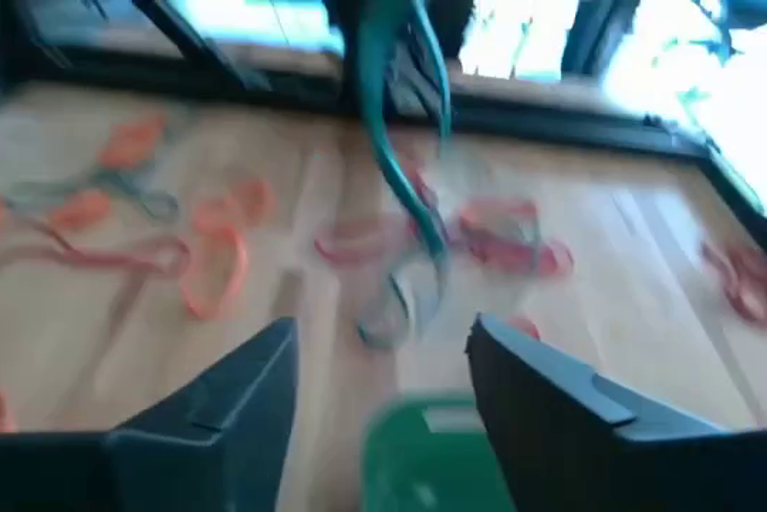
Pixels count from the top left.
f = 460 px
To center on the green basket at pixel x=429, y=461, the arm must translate right.
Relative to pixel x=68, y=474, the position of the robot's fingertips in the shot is higher.
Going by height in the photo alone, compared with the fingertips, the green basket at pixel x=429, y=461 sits lower.
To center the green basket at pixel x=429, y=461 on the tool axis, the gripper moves 3.2 cm right and 12.3 cm down.
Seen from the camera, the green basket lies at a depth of 23.4 cm.
